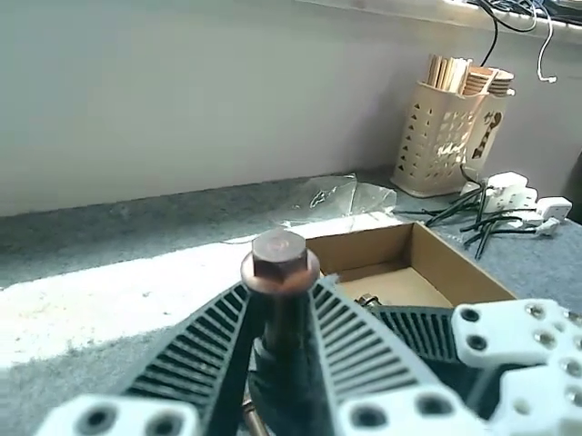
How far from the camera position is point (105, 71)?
418 millimetres

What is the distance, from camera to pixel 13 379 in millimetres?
273

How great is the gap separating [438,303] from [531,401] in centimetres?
31.1

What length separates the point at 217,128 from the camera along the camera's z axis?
1.684 ft

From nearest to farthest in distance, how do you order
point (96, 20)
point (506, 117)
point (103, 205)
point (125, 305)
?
point (125, 305)
point (96, 20)
point (103, 205)
point (506, 117)

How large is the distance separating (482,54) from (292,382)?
2.362 feet

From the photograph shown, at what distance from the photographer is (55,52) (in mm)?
388

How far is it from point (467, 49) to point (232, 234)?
1.635ft

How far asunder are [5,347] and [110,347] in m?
0.072

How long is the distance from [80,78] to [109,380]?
294 mm

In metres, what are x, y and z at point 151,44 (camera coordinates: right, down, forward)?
(-0.144, -0.179, 0.426)

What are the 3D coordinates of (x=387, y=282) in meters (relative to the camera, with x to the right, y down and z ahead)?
(0.099, 0.066, 0.418)

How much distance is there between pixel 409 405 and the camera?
0.234 ft

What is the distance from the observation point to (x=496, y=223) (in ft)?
1.866

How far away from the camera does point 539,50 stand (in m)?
0.717

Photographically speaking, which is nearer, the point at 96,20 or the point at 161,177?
the point at 96,20

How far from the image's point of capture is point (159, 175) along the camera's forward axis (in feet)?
1.661

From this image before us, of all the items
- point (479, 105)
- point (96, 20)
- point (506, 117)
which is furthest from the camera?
point (506, 117)

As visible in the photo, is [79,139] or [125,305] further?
[79,139]

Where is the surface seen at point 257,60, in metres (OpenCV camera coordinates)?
(-0.040, -0.189, 0.493)

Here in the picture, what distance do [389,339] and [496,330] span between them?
0.158 ft

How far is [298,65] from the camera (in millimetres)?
525

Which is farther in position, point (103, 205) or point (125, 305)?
point (103, 205)
